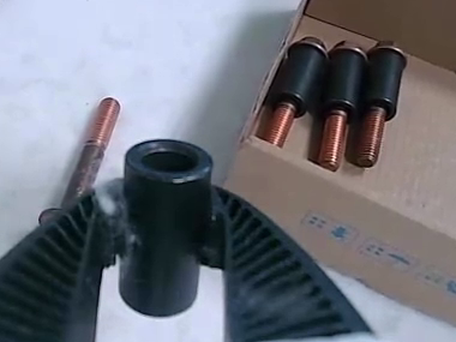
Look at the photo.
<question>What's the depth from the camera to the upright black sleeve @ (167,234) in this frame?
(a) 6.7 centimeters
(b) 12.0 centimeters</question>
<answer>b</answer>
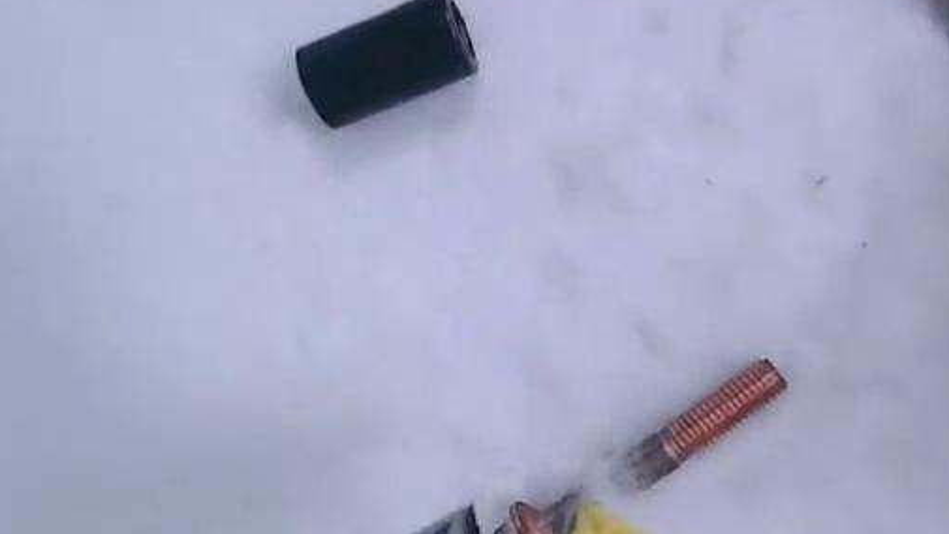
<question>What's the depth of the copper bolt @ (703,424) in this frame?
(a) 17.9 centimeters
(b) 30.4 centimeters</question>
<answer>a</answer>
